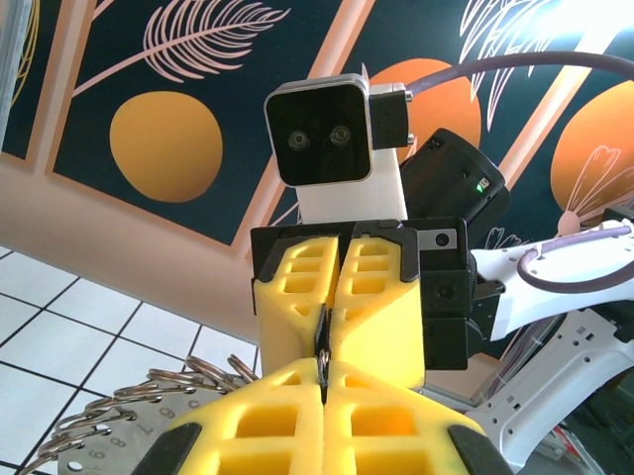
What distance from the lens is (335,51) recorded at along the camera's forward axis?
580 mm

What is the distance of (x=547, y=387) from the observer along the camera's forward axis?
41.2 centimetres

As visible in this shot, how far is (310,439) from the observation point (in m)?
0.060

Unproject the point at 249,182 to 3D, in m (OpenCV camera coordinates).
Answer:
(-0.109, -0.095, 0.651)

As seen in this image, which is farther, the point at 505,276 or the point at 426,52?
the point at 426,52

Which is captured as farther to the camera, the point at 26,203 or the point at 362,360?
the point at 26,203

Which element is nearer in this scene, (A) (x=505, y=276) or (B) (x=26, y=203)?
(A) (x=505, y=276)

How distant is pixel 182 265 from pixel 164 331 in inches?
5.36

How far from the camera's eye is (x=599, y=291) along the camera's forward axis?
12.87 inches

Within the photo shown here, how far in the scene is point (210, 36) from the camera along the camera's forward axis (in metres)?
0.567

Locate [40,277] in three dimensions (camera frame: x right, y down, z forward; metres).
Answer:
(-0.399, 0.055, 0.563)

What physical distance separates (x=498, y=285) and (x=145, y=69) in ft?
1.852

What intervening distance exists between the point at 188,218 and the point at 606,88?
709mm

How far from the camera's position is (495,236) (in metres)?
0.705

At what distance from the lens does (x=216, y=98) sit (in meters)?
0.599

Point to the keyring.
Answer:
(119,421)

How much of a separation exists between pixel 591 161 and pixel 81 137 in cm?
84.0

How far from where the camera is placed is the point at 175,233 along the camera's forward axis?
2.203ft
